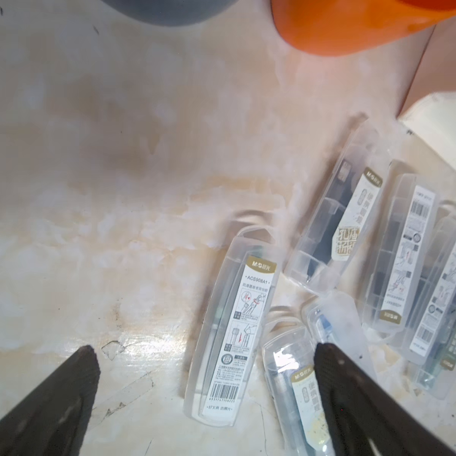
You point straight at the orange cup after moving 7.6 centimeters to the right and 11.6 centimeters up.
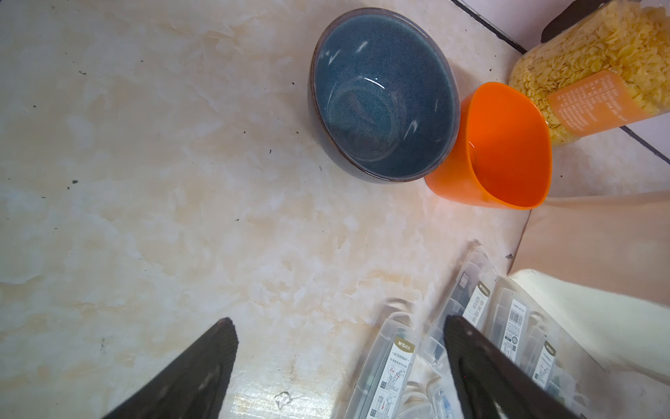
You point straight at the blue-grey ceramic bowl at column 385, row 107 after moving 5.1 centimeters to the right and 5.9 centimeters up.
